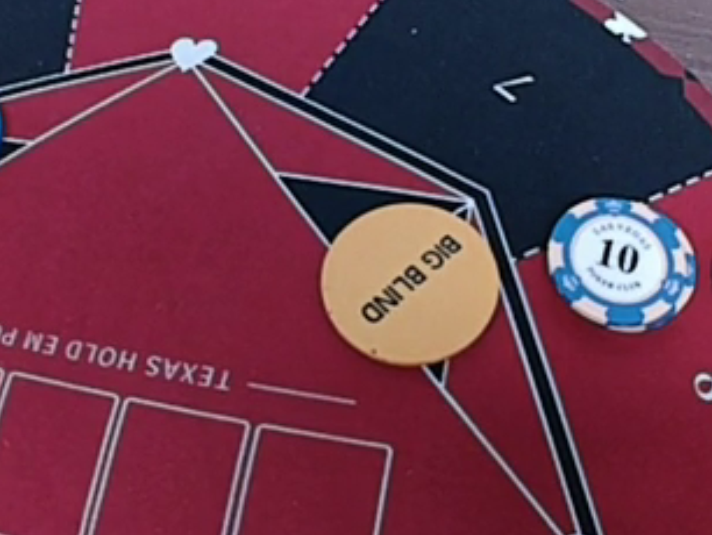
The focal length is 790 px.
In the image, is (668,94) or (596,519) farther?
(668,94)

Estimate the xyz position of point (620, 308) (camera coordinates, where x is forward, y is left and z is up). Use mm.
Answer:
(202, -70, -11)

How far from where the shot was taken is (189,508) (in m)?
0.191

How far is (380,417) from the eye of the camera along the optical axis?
201 mm

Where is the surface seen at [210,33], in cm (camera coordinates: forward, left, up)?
(26.8, 5.2, 8.2)

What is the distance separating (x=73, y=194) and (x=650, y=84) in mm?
193

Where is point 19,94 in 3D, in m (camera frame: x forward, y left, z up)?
(0.258, 0.119, 0.061)

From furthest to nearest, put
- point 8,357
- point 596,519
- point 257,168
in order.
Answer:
point 257,168, point 8,357, point 596,519

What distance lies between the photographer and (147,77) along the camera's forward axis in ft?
0.849

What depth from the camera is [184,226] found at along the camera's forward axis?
230 millimetres

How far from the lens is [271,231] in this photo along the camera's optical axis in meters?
0.228

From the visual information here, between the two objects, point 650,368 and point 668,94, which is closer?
point 650,368

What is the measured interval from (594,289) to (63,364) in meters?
0.147

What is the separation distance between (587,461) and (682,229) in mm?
80

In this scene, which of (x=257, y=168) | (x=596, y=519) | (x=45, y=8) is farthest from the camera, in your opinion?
(x=45, y=8)

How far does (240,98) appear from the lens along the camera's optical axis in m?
0.253

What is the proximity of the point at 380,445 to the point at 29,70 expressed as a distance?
0.599 ft

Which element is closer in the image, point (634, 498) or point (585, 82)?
point (634, 498)

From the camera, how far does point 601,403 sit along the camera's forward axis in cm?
20.0

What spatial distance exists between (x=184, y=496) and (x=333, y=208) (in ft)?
0.303

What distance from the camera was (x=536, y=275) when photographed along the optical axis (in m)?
0.218

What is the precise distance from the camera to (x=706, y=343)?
0.677ft

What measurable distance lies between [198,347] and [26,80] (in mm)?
127
